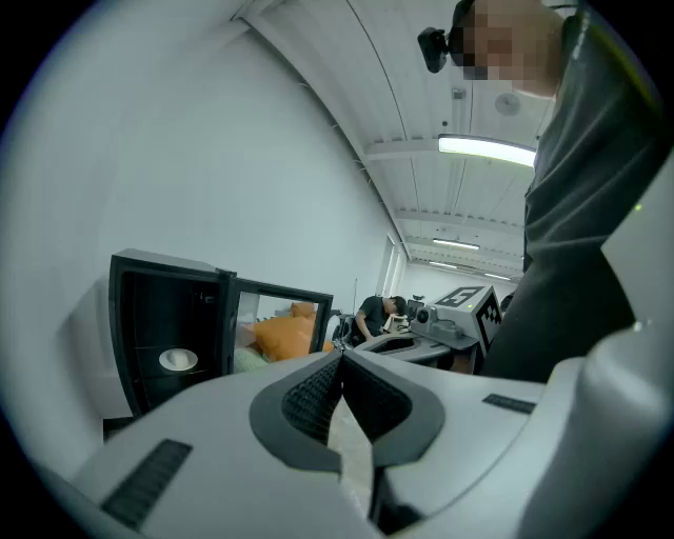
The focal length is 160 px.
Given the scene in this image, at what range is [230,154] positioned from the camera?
2.528 ft

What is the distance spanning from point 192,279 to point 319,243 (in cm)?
137.6

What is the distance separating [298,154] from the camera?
1.21m

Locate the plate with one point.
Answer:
(178, 360)

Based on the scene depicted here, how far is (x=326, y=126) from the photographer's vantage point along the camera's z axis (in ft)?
4.51

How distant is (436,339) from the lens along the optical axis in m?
0.15

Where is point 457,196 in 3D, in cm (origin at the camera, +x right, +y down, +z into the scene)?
(197.2, -124.1, 214.9)

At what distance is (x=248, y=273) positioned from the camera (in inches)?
42.69

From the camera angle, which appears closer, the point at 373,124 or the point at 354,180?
the point at 373,124

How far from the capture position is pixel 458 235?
3.26 m

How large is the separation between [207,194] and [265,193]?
423mm

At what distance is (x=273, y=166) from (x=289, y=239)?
615 mm

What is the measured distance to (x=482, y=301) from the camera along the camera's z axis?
12.7cm

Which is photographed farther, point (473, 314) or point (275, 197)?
point (275, 197)

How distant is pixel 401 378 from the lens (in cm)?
6.2

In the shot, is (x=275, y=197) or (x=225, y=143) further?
(x=275, y=197)

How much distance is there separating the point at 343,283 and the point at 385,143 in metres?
1.96

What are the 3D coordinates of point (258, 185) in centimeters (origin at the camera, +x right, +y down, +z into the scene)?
(-58.5, -61.7, 100.3)
